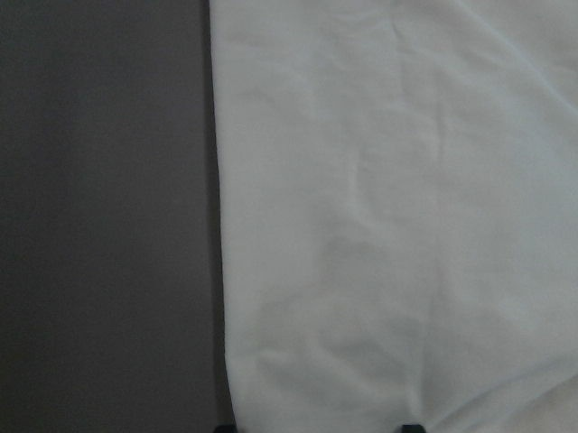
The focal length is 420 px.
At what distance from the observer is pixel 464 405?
172 millimetres

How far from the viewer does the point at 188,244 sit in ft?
0.569

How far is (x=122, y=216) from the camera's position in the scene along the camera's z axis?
0.170 metres

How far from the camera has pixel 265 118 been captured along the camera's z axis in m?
0.180

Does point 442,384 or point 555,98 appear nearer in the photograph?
point 442,384

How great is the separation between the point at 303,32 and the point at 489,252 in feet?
0.418

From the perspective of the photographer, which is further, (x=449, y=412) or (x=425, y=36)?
(x=425, y=36)

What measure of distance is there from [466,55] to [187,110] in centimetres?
13.0

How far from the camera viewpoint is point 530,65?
0.654ft

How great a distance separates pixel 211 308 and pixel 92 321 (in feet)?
0.150

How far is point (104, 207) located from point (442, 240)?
14.3 centimetres

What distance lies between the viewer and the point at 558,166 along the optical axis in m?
0.194

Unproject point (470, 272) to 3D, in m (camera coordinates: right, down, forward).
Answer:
(0.078, 0.023, 0.182)

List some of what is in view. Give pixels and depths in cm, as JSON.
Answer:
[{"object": "fabric", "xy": [397, 226], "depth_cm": 18.2}]

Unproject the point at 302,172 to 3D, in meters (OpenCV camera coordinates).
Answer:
(0.006, -0.020, 0.180)

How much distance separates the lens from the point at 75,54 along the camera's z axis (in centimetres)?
17.2

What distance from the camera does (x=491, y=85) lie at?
195mm
